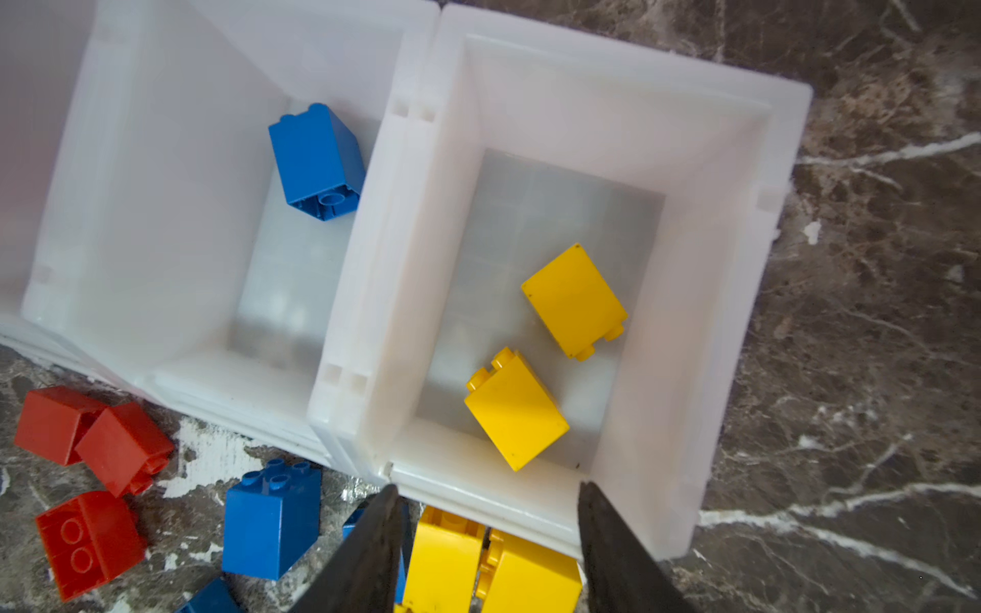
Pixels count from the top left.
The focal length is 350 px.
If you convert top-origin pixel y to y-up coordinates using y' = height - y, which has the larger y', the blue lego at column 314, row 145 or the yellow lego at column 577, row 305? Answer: the blue lego
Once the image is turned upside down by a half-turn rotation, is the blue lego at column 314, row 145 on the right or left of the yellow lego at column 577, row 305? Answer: right
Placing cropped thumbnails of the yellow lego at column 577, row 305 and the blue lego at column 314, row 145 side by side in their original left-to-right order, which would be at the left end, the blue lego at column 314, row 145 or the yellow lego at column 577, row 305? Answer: the blue lego
